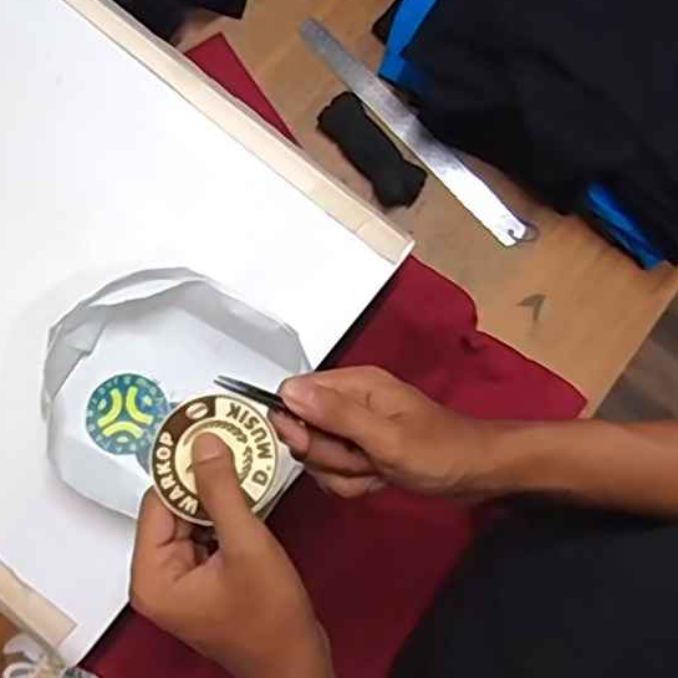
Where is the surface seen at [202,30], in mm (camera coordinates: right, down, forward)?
(-147, -331, 800)

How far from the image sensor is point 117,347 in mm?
563

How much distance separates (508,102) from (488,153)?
8.0 cm

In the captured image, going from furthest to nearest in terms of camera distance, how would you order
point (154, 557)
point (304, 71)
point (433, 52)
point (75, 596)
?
point (304, 71)
point (433, 52)
point (75, 596)
point (154, 557)

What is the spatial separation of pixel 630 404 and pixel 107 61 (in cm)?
129.6

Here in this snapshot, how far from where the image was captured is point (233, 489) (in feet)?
1.243

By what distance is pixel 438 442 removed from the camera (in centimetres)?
41.2

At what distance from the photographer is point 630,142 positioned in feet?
2.229

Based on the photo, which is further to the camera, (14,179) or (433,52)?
(433,52)

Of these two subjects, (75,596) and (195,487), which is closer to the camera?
(195,487)

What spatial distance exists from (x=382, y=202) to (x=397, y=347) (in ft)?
0.601

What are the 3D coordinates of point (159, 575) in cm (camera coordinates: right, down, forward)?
(-8.9, 11.7, 38.2)

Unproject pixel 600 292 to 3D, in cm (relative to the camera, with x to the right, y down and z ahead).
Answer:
(27.0, -4.8, 78.4)

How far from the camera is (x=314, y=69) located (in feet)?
2.605

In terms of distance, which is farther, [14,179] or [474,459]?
[14,179]

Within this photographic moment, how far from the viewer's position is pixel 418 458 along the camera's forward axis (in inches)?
15.87

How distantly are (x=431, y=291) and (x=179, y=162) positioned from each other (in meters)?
0.253

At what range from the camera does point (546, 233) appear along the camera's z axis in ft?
2.567

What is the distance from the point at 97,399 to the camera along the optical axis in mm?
556

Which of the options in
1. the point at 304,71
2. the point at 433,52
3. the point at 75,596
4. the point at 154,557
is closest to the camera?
the point at 154,557

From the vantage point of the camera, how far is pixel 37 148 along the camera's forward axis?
57.6 cm

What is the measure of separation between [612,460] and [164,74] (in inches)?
17.42

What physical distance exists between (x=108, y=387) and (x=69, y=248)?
0.109 meters
